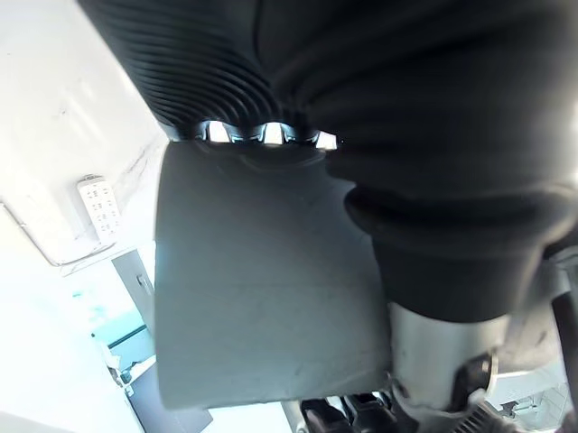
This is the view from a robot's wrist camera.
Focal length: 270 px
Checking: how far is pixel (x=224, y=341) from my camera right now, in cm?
7.4 cm
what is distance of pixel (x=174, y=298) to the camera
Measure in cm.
7.3 cm
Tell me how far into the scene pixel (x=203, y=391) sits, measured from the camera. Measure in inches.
2.9 in
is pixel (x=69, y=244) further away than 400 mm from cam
Yes
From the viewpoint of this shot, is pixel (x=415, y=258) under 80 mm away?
Yes
